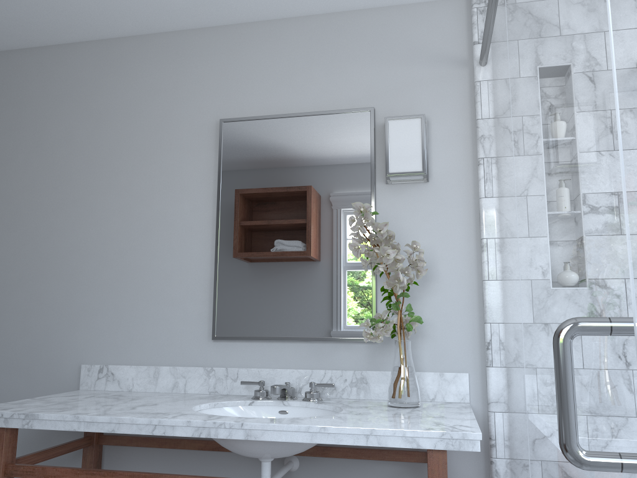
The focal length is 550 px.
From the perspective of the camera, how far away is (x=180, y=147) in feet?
8.29

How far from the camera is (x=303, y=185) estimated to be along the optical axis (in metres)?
2.34

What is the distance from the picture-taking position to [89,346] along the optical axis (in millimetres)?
2466

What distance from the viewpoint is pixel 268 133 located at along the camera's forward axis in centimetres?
242

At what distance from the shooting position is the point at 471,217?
2202mm

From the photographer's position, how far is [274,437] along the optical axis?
160cm

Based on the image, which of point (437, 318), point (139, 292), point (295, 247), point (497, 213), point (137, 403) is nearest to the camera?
point (137, 403)

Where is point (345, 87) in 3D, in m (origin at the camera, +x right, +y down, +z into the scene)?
(0.12, -0.66, 2.40)

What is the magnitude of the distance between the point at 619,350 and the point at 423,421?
1072mm

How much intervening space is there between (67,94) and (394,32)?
161 cm

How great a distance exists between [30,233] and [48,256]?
159 mm

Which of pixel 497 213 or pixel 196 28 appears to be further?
pixel 497 213

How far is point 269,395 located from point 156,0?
175 centimetres

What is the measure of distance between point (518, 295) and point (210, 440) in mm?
1557

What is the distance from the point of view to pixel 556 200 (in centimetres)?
269

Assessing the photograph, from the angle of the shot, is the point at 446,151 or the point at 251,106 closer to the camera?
the point at 446,151

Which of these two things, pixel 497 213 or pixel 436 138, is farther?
pixel 497 213

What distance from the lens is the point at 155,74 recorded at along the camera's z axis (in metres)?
2.62

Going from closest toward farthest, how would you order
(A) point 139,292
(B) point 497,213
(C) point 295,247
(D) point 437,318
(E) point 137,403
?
(E) point 137,403
(D) point 437,318
(C) point 295,247
(A) point 139,292
(B) point 497,213

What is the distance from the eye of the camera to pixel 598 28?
3.02m

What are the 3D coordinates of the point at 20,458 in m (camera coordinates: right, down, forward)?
(-1.03, 0.76, 1.90)

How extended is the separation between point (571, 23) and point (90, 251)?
2782mm

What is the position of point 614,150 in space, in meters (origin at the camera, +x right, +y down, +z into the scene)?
(1.49, -0.45, 2.79)
